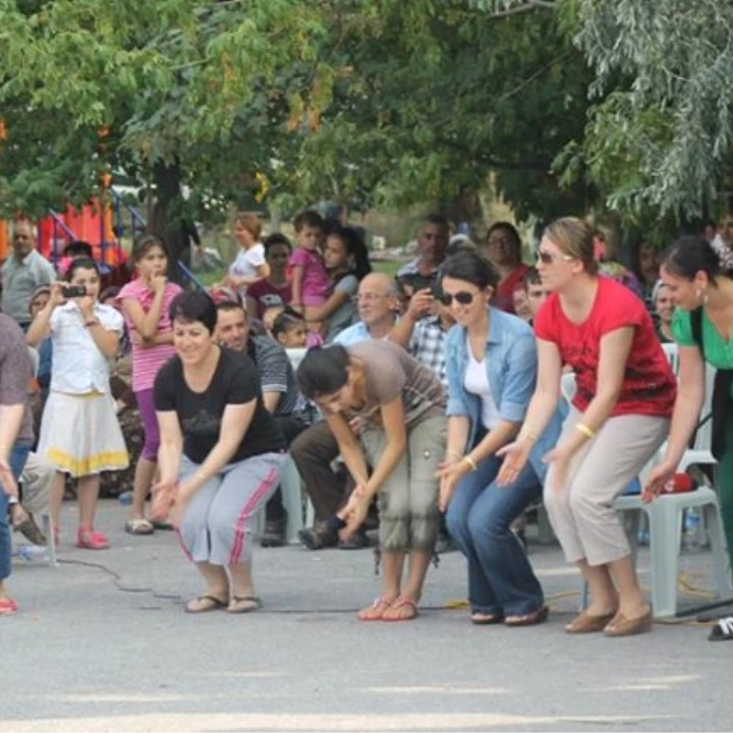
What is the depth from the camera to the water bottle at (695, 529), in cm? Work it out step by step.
Edges: (695, 507), (696, 550)
Real size across the line of sight ≈ 24.4 cm
Size in pixels = sqrt((696 - 695)^2 + (550 - 507)^2) = 43 px
Focal length ≈ 2430 px
Depth = focal length * real size / size in pixels = 2430 * 24.4 / 43 = 1378.9 cm
